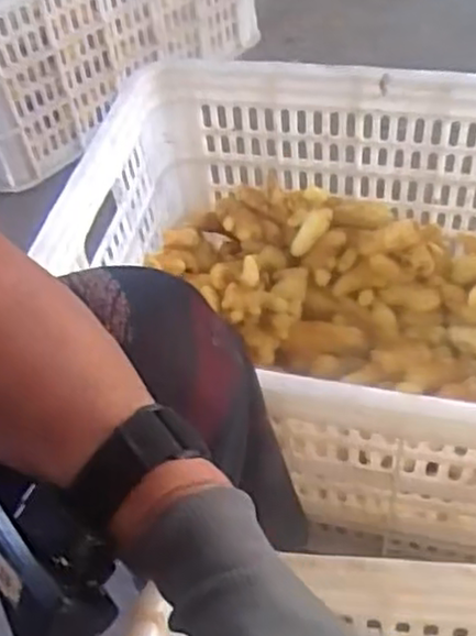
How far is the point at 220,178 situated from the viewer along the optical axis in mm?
840

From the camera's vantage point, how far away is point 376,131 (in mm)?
741

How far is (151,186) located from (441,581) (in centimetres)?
51.0

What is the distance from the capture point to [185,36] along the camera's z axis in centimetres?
113.0

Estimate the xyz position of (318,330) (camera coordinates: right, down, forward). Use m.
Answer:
(0.082, 0.013, 0.781)

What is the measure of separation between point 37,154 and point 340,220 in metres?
0.483

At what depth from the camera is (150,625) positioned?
0.409 metres

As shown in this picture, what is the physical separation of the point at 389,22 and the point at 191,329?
1.082 m

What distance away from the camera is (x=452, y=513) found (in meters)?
0.605

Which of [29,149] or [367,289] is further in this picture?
[29,149]

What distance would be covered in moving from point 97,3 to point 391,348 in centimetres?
59.9

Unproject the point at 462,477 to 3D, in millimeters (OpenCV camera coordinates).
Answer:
(164, 116, 557)

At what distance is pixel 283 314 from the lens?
2.513ft

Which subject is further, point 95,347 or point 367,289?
point 367,289

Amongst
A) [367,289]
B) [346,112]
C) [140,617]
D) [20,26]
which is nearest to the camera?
[140,617]

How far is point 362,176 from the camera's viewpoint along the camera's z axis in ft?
2.584

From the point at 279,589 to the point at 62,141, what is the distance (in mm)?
939

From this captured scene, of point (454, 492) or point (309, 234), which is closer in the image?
point (454, 492)

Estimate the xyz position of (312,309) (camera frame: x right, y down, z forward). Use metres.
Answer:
(0.079, -0.009, 0.802)

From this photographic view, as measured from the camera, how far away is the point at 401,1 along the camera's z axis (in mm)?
1292

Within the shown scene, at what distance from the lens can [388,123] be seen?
0.731 meters

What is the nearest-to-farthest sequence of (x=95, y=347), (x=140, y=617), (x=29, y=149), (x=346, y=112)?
1. (x=95, y=347)
2. (x=140, y=617)
3. (x=346, y=112)
4. (x=29, y=149)
